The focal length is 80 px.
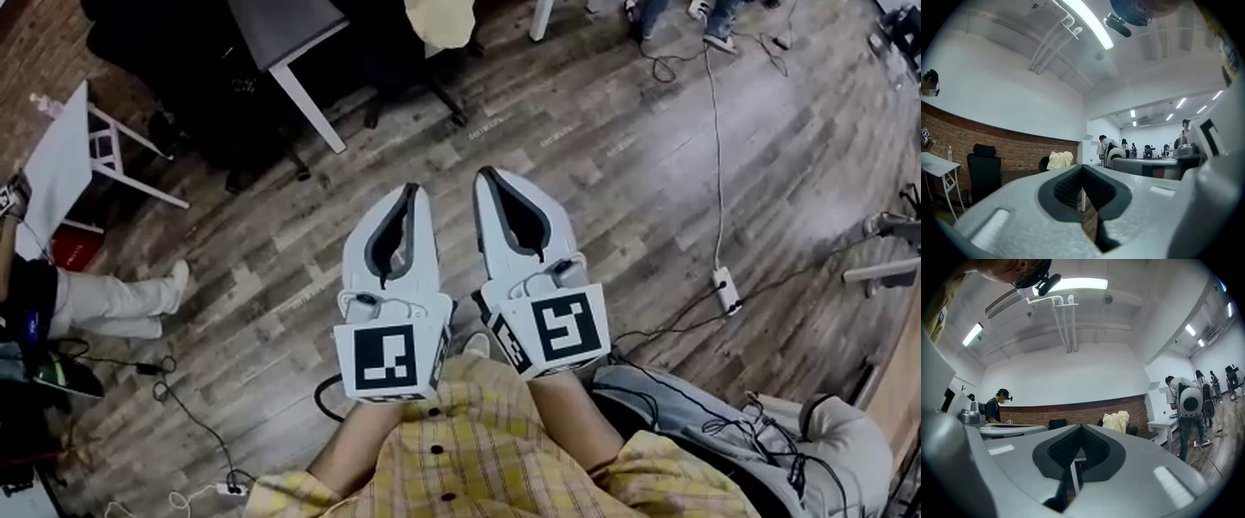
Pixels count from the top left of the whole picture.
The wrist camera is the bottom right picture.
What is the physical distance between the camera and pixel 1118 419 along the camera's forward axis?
1.894 ft

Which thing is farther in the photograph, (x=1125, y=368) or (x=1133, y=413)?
(x=1125, y=368)

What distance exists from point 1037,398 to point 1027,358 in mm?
1419

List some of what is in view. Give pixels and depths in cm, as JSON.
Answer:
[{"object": "garment", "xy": [1116, 422], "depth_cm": 56.9}]

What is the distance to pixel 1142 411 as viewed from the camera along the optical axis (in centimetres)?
157.4

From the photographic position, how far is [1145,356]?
5.105 feet

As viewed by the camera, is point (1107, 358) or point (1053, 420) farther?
point (1107, 358)

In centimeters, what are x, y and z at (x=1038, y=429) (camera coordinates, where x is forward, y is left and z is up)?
(10.8, 7.4, -6.8)

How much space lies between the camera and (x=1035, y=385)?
1.694 meters

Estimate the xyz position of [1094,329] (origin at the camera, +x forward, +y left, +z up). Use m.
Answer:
(1.694, -0.307, 1.533)

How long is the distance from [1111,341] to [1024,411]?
3.184 metres

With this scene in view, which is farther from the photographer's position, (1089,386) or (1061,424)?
(1089,386)

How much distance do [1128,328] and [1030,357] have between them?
3.044m

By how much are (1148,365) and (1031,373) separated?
3.091m

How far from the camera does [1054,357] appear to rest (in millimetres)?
1940

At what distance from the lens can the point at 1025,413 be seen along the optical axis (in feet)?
5.321

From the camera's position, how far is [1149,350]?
1397 mm

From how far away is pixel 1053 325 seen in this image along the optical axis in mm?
1572
